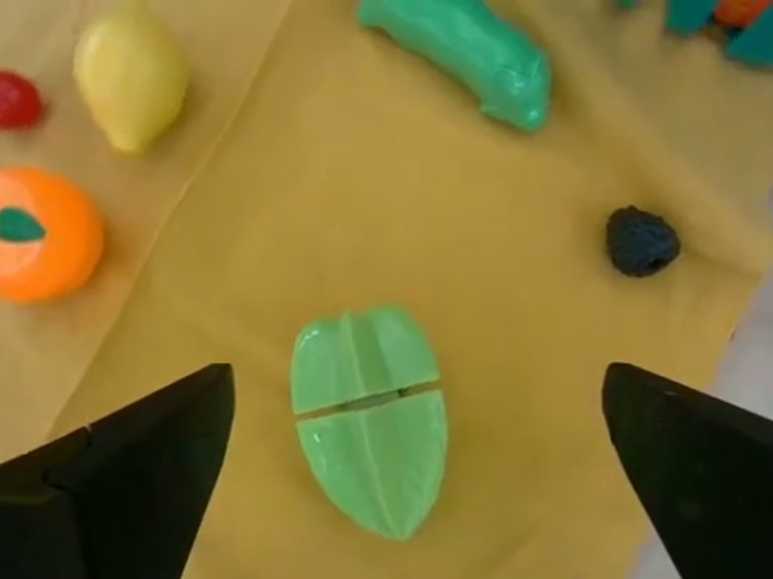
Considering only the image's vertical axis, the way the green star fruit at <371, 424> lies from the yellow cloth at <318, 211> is down.
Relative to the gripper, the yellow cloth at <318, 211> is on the left.
